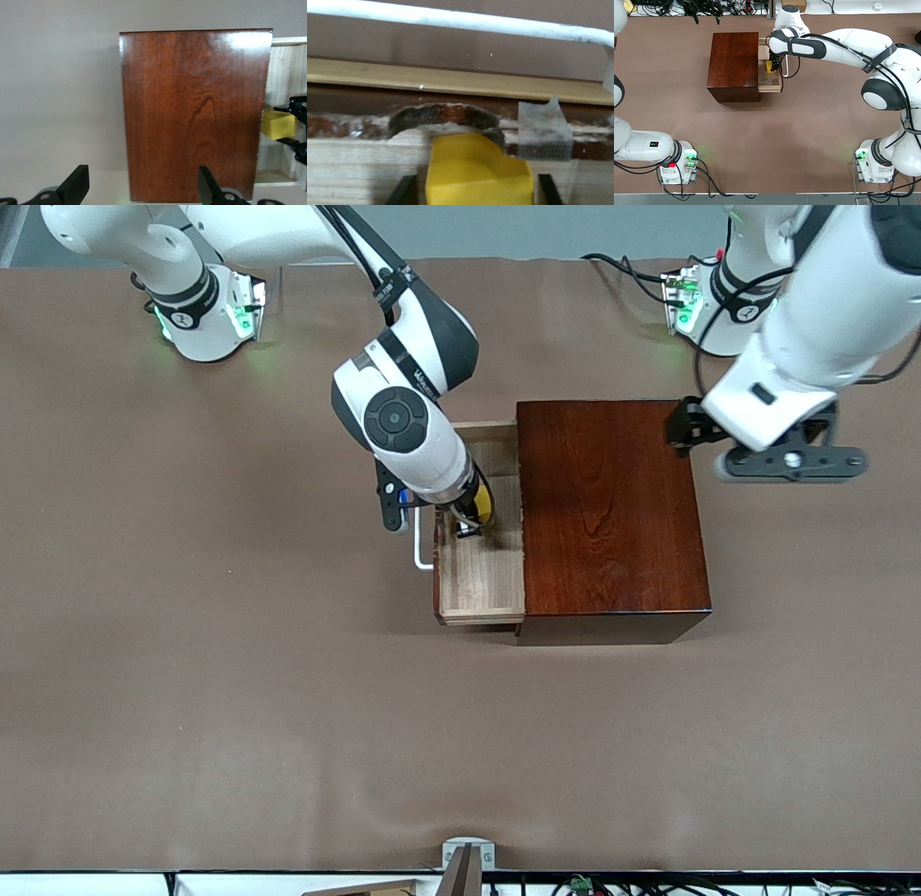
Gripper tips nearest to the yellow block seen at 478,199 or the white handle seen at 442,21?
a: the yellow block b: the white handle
a
